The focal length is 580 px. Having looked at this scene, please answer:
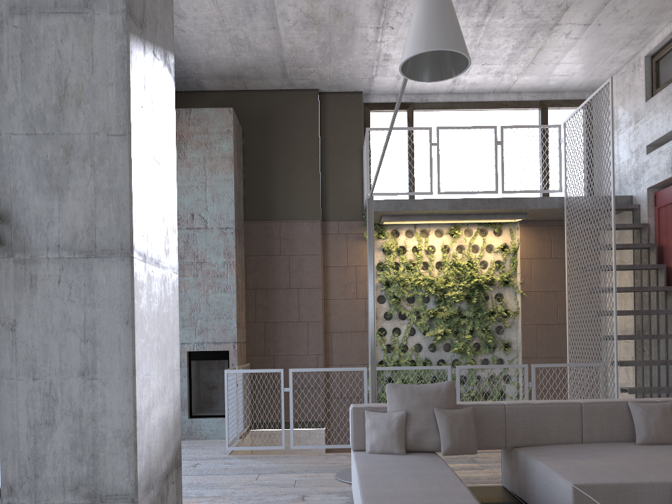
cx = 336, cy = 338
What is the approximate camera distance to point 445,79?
3784mm

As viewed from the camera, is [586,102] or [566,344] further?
[566,344]

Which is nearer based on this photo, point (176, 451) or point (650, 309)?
point (176, 451)

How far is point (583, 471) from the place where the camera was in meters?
3.76

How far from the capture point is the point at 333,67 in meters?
8.03

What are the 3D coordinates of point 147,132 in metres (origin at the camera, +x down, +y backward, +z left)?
(-0.67, -1.86, 0.61)

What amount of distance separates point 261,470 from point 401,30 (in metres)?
5.51

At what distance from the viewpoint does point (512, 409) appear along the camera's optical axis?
4636mm

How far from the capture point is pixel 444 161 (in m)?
8.96

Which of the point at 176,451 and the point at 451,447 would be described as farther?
the point at 451,447

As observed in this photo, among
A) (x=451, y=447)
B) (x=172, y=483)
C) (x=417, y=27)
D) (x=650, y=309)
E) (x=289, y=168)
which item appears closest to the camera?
(x=172, y=483)

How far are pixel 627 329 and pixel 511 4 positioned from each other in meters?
4.54

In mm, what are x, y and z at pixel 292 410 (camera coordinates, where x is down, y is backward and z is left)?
(835, -6695, 508)

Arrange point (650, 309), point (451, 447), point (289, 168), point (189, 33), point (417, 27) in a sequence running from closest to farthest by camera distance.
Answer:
1. point (417, 27)
2. point (451, 447)
3. point (189, 33)
4. point (650, 309)
5. point (289, 168)

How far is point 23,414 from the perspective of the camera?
170 cm

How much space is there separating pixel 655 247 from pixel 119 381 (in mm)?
7523

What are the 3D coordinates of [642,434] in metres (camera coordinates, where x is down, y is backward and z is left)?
(0.74, -4.49, -2.39)

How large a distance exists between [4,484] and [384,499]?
2044mm

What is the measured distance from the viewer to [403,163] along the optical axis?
8951 mm

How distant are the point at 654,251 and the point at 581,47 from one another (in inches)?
112

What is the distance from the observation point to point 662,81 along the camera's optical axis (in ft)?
24.2

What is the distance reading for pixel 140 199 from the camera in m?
1.78

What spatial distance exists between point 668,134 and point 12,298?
784cm
